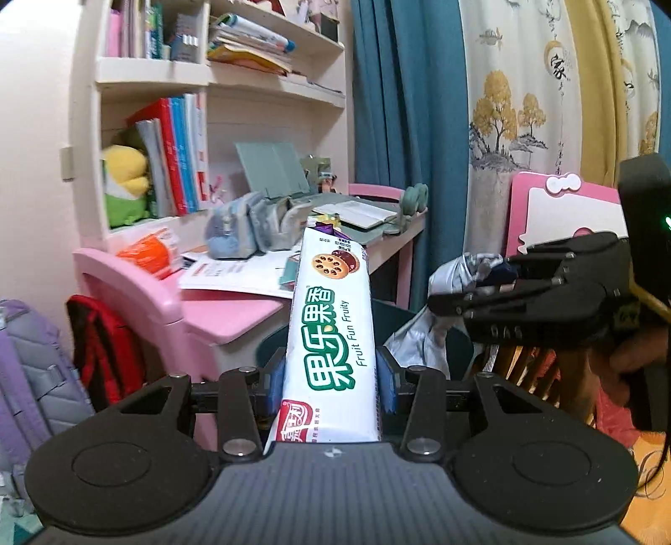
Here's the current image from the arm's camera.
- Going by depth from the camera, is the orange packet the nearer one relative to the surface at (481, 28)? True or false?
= True.
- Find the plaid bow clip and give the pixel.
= Plaid bow clip not found.
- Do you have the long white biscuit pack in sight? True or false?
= True.
